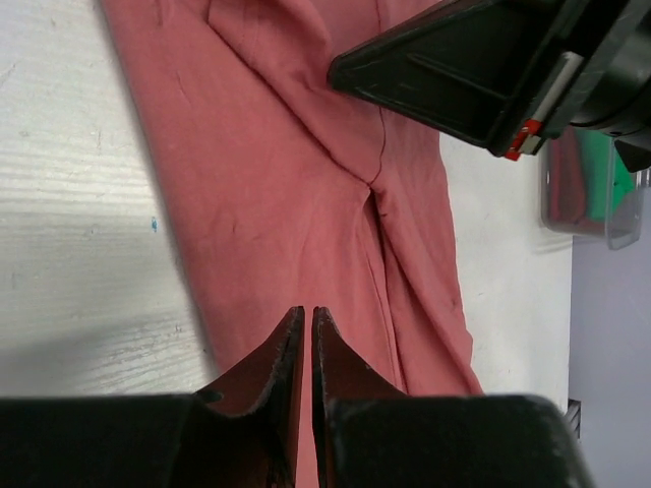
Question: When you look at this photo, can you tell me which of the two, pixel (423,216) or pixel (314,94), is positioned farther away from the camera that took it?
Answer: Pixel (423,216).

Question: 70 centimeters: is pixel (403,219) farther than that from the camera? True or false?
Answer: False.

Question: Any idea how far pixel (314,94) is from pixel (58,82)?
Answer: 12.1 centimeters.

